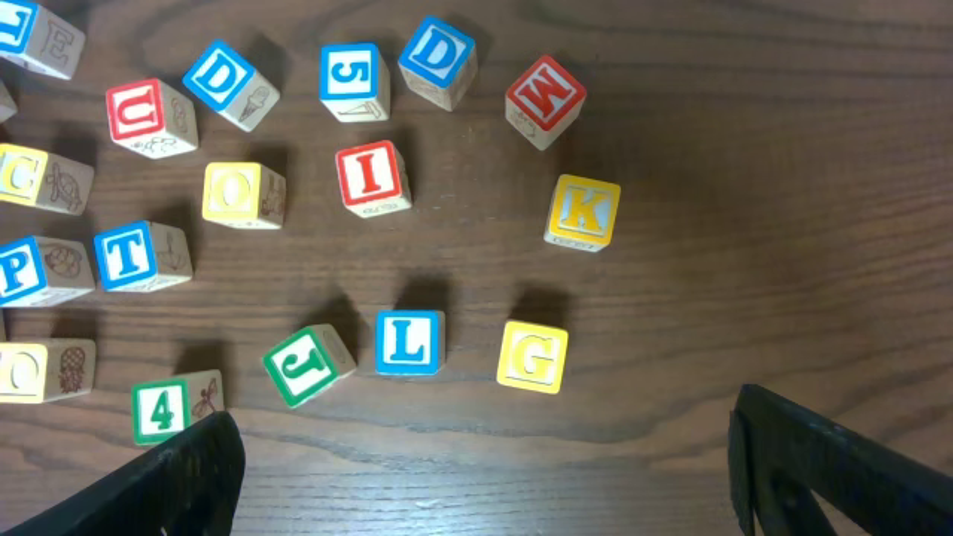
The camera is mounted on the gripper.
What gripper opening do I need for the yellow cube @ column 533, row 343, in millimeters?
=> 30 millimetres
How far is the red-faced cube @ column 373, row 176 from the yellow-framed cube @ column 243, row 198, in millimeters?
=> 68 millimetres
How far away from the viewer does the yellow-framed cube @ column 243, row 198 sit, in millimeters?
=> 245 millimetres
